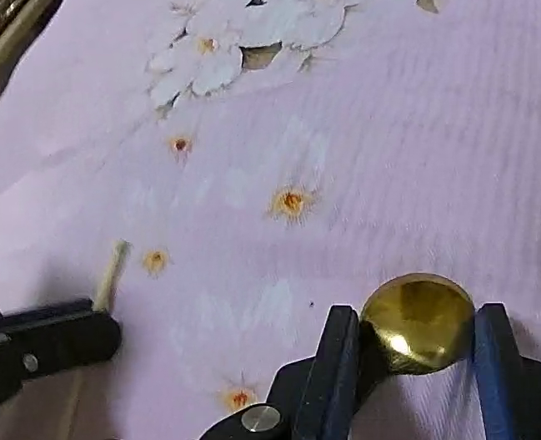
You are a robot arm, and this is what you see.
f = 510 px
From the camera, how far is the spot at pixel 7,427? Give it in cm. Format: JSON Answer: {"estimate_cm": 19.5}
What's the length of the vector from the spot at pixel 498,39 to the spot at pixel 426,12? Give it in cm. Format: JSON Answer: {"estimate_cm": 3.9}
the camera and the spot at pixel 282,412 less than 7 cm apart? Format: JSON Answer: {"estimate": false}
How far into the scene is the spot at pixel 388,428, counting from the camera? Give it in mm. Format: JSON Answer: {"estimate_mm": 115}
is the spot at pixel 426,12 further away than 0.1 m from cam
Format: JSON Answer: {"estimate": true}
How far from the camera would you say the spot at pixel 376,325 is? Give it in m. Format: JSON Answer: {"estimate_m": 0.121}
